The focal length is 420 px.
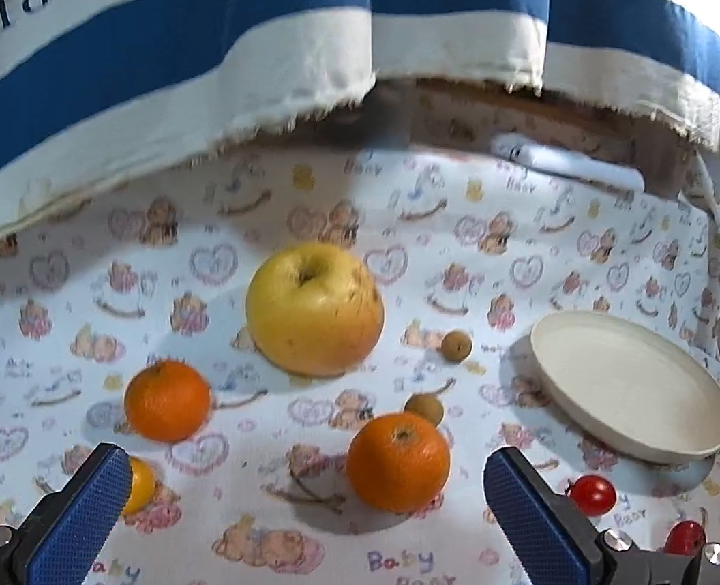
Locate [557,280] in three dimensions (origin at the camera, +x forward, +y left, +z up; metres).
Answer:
(0.366, -0.188, 0.014)

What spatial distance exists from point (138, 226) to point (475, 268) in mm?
267

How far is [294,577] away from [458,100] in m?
0.442

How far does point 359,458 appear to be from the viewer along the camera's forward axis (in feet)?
0.583

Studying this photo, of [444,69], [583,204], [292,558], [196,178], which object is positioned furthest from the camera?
[583,204]

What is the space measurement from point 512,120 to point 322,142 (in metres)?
0.259

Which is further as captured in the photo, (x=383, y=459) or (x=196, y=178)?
(x=196, y=178)

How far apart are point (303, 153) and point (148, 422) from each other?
20.2 cm

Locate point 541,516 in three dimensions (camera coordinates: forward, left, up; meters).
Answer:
(0.074, -0.040, -0.046)

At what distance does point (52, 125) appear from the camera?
0.178 m

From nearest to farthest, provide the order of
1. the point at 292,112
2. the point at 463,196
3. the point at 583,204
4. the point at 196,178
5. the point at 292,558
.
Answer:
the point at 292,558 → the point at 292,112 → the point at 196,178 → the point at 463,196 → the point at 583,204

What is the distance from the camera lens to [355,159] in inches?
11.32

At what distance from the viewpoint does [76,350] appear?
0.267 meters

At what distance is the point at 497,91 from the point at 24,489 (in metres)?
0.552

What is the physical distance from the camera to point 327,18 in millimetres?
163

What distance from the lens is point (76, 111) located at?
0.591 feet

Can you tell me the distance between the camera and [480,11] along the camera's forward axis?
0.684 feet

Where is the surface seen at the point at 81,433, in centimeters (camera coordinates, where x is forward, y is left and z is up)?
(20.0, 16.5, -8.3)

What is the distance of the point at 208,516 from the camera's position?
16.8 cm

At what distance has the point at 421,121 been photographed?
0.393 metres

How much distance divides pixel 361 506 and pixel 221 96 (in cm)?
21.7

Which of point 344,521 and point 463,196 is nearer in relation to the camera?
point 344,521

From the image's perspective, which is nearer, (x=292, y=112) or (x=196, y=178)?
(x=292, y=112)
